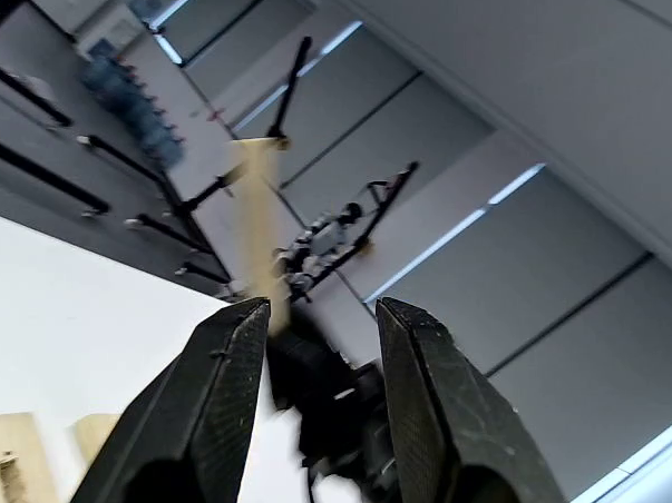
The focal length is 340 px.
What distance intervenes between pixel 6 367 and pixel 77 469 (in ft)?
0.320

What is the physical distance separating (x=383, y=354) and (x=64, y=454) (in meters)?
0.298

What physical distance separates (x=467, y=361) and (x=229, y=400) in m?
0.047

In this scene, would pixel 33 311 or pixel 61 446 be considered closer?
pixel 61 446

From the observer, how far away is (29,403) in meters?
0.247

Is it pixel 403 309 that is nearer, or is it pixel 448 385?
pixel 448 385

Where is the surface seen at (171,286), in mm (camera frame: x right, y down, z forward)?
(-286, 62, 580)

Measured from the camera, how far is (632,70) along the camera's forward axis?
1.707 meters

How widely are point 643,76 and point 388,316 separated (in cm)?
230.3

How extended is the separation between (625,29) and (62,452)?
2.381 metres

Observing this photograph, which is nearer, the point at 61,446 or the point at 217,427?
the point at 217,427

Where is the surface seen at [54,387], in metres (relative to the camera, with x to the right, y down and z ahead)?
(-0.239, 0.116, 0.275)

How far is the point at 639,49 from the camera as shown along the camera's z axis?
1.633 meters

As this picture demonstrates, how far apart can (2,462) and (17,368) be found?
0.101 m

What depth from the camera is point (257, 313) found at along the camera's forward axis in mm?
82

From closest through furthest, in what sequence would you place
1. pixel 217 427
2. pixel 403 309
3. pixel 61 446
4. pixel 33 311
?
pixel 217 427 < pixel 403 309 < pixel 61 446 < pixel 33 311

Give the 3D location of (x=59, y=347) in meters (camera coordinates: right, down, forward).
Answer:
(-0.260, 0.091, 0.309)

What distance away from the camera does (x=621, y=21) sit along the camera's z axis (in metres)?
1.633

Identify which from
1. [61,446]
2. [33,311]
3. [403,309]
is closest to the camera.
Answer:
[403,309]

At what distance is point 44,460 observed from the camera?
0.203 meters

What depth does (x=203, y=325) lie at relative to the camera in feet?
0.235

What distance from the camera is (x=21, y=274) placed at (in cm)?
33.1

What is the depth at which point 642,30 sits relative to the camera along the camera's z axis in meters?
1.572
